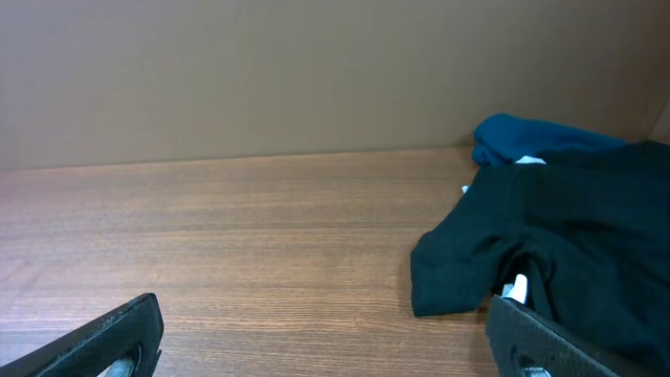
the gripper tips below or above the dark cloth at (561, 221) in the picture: below
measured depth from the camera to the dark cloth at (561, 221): 32.8 centimetres
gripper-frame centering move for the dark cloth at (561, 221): 22.2 centimetres right / 9.5 centimetres down
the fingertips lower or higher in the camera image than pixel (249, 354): higher
